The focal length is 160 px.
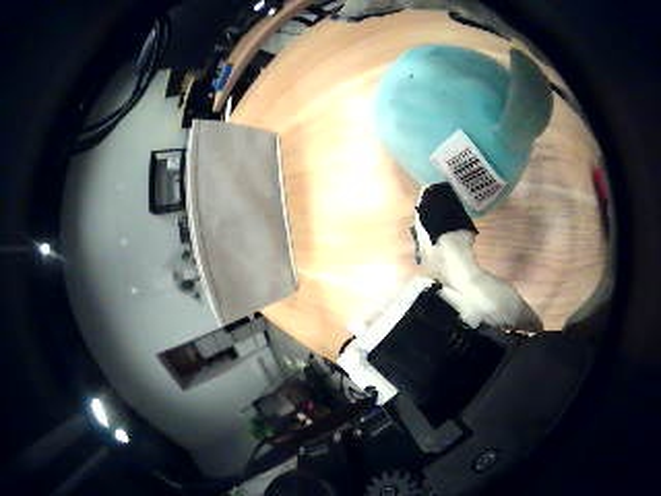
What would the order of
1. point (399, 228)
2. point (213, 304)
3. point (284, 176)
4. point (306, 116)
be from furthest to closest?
point (284, 176) > point (306, 116) > point (213, 304) > point (399, 228)

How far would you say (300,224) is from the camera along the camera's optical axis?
0.874 feet

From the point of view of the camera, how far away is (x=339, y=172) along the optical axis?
0.19 m

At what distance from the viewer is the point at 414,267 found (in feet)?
0.52

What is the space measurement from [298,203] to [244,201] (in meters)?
0.09

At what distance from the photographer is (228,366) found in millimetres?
2345

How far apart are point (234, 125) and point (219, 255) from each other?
213 mm

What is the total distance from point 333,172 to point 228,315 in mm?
261

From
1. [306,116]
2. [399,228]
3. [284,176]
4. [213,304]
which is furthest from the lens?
[284,176]

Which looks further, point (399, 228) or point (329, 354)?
point (329, 354)

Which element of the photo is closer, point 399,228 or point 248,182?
point 399,228

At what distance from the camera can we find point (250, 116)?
331 millimetres

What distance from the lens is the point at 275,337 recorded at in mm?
2747

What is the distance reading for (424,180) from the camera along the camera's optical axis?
8.2cm

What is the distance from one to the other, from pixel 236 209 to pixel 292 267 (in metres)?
0.15

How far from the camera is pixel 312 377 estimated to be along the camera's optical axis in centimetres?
194.1

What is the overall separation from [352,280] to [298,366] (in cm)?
319.4

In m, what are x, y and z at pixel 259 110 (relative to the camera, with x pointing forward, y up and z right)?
(0.298, 0.340, -0.176)

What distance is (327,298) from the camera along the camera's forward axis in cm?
25.9

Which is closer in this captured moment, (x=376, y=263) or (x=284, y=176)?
(x=376, y=263)

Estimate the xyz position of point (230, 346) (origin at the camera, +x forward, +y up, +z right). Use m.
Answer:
(2.285, -1.893, -1.827)

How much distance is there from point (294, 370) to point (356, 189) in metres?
3.69

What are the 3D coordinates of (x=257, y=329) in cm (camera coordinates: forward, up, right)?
(272.9, -169.9, -142.3)
